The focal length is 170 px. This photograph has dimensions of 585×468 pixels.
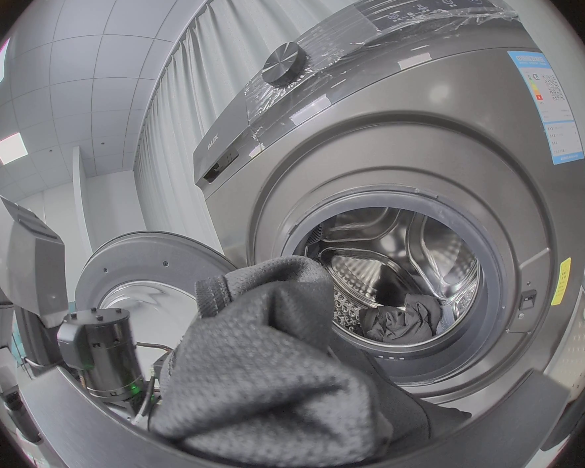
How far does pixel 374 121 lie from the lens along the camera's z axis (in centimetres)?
13.8

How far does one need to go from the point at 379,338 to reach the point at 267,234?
0.350 metres

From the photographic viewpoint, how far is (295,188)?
225 mm

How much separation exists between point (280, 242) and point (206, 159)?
0.732 feet

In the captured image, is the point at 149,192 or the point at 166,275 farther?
the point at 149,192

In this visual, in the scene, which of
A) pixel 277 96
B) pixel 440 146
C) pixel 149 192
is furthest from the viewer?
pixel 149 192

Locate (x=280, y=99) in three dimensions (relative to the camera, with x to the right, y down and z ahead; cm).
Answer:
(-1.4, -15.8, 17.1)

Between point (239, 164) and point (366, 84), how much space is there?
20.3cm

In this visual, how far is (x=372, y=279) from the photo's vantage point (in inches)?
20.05

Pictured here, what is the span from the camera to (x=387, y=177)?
0.510ft

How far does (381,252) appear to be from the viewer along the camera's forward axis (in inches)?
17.66

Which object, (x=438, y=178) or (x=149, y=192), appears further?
(x=149, y=192)

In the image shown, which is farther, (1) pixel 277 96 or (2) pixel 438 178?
(1) pixel 277 96

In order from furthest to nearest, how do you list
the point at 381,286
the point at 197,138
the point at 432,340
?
the point at 197,138, the point at 381,286, the point at 432,340

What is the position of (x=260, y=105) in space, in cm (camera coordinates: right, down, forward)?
(-4.2, -16.9, 19.1)

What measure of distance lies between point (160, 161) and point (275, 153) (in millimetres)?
2520

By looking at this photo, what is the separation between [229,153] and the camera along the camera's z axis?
25.5cm

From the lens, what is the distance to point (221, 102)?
92.5 centimetres

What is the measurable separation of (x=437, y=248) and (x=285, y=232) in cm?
39.6

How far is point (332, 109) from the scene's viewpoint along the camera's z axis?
15.1cm

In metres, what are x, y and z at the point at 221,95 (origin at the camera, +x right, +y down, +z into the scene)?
(-0.476, -0.932, 0.909)

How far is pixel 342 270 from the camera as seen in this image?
56.9 cm

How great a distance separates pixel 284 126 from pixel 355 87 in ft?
0.302
